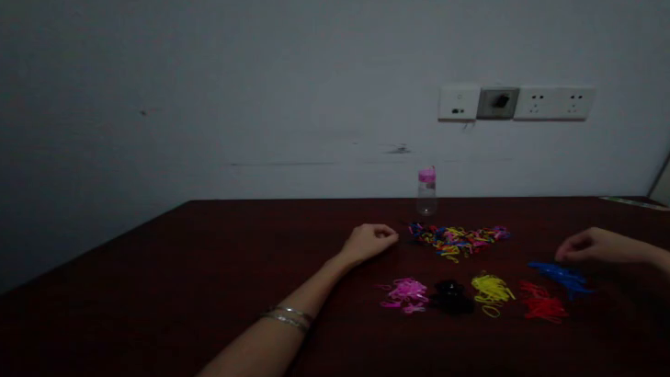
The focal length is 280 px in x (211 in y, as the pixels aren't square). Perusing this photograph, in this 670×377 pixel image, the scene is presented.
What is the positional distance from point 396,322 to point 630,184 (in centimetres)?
75.8

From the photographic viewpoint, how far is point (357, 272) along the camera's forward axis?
1.435ft

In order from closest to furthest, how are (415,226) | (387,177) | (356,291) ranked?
1. (356,291)
2. (415,226)
3. (387,177)

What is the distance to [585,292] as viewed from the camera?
309 millimetres

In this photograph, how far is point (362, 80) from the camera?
0.655 meters

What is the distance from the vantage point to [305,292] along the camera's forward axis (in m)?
0.356

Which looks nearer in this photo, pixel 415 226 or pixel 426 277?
pixel 426 277

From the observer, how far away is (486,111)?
579mm

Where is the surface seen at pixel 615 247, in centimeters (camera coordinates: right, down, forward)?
(35.1, 9.9, 28.2)

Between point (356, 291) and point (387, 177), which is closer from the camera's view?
point (356, 291)

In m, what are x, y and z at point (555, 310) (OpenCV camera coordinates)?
(0.269, 0.200, 0.289)

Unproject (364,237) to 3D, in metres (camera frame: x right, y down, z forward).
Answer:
(0.050, 0.104, 0.457)

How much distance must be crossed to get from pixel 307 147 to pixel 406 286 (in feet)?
1.592

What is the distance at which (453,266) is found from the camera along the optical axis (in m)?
0.411

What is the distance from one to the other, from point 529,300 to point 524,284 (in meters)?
0.036

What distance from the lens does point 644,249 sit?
0.844 feet

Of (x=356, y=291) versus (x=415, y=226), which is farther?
(x=415, y=226)

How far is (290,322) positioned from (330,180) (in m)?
0.468

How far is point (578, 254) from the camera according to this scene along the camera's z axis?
0.320 m

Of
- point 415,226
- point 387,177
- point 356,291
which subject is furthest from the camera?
point 387,177

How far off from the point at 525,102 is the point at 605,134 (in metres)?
0.227

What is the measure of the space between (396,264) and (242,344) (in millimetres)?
248

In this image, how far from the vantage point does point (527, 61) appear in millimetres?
524
